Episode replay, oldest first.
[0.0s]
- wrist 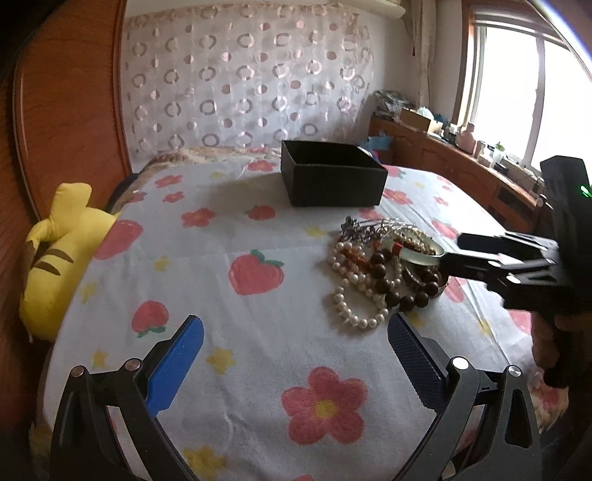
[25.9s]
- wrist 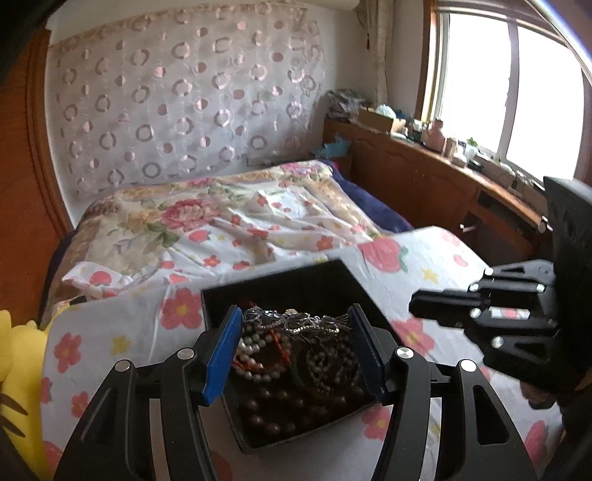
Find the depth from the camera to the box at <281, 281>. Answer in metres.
Approx. 0.19 m.
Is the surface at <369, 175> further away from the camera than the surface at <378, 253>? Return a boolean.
True
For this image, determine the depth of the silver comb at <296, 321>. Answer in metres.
Approx. 0.12 m.
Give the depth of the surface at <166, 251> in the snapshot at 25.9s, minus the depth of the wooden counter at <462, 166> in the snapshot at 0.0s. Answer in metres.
-0.47 m.
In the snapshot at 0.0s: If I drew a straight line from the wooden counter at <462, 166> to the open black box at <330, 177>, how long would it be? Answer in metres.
Approx. 1.45 m.
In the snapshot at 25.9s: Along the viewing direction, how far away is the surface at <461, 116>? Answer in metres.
Approx. 1.18 m.
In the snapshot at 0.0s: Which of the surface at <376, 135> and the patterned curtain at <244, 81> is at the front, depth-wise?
The patterned curtain at <244, 81>.
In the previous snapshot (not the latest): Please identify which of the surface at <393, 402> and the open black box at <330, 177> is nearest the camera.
The surface at <393, 402>.
